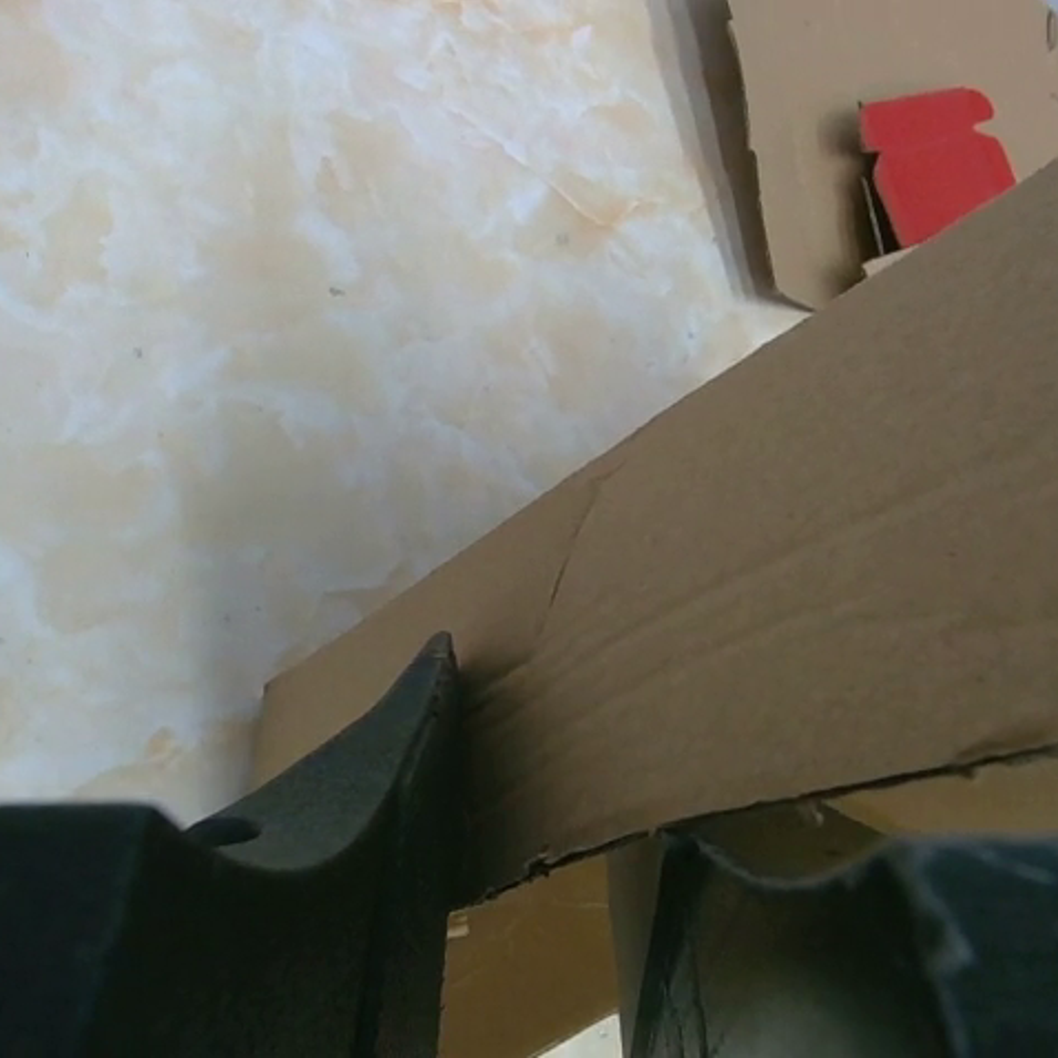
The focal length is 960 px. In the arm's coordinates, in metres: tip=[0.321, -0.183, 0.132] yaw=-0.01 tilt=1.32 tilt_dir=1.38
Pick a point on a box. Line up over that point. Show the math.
Box: at (1005, 572)
Where the gripper would land: (535, 651)
Offset right in the picture ≈ -0.007 m, ignoring height (the point only appears right of the landing spot because of the viewpoint)
Offset up in the picture ≈ -0.011 m, ignoring height (the point only appears above the landing spot because of the viewpoint)
Picture right, in the arm's axes = (cos(yaw), sin(yaw)) = (cos(-0.01), sin(-0.01)) = (1.000, -0.010)
Picture up, in the arm's axes = (-sin(yaw), cos(yaw)) = (0.010, 1.000)
Move = offset right × picture right + offset up × picture up = -0.007 × (1.000, -0.010) + (-0.011) × (0.010, 1.000) = (-0.007, -0.011) m
New position = tip + move = (0.321, -0.183) + (-0.007, -0.011) = (0.314, -0.194) m
Distance to move = √((-0.007)² + (-0.011)²) = 0.013 m
Lined up to begin with (within 0.02 m)? 0.013 < 0.02, so yes
